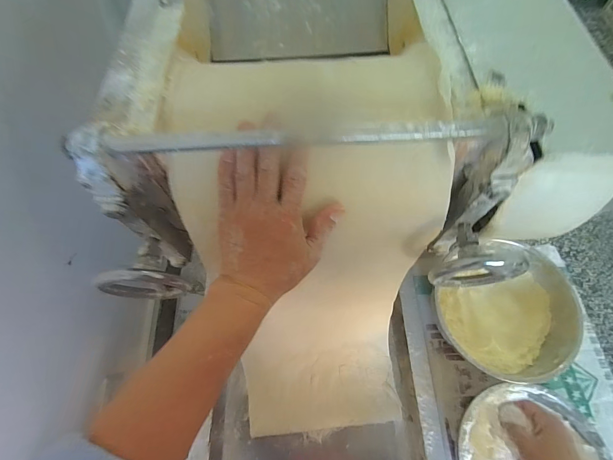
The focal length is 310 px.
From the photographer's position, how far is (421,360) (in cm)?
59.6

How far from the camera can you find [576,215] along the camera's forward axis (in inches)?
12.86

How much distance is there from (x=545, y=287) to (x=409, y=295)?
0.852 ft

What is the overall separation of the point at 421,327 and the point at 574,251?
118.6 cm

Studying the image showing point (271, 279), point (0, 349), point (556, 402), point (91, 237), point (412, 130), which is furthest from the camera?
point (91, 237)

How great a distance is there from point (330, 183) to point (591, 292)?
152.2 cm

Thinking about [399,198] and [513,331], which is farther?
[513,331]

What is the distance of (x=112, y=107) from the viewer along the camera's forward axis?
0.933 ft

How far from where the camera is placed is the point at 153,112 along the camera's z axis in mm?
279

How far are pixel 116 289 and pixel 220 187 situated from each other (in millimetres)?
179

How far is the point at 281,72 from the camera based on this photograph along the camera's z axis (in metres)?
0.31

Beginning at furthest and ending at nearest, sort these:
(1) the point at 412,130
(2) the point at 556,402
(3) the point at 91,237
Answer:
(3) the point at 91,237 → (2) the point at 556,402 → (1) the point at 412,130

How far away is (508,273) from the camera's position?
0.33 metres

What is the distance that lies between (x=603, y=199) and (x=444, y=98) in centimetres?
19.0

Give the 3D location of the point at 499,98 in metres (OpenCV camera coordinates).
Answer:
(0.173, -0.117, 0.277)

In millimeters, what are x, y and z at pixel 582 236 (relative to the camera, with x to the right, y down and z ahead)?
(1216, 29, 1369)

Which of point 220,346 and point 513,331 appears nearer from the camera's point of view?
point 220,346

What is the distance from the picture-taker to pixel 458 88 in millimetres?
290

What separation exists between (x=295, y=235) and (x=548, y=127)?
0.734 ft

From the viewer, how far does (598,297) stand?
49.12 inches

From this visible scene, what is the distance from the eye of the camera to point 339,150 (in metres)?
0.28

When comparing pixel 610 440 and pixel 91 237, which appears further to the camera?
pixel 91 237

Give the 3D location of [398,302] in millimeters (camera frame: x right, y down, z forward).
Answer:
(191, 150, 644)
